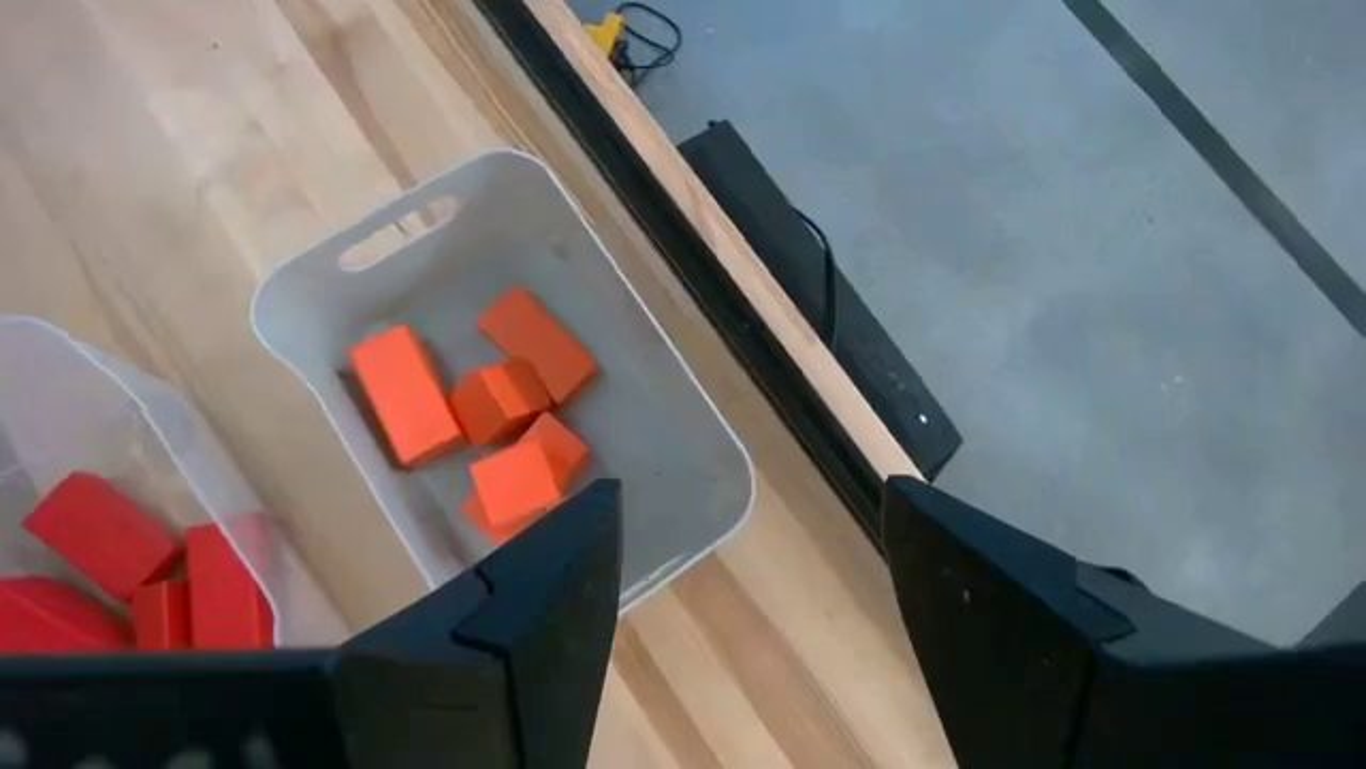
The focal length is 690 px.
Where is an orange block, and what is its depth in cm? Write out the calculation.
Location: (519, 323)
Opposite edges: (497, 302), (581, 386)
Size in the image = √((581 − 497)² + (386 − 302)²) = 119 px
Actual size ≈ 6.1 cm
Depth = focal length × actual size / size in the image = 690 × 6.1 / 119 = 35.4 cm
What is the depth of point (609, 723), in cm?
32.9
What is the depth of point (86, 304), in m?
0.350
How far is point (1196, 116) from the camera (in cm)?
148.0
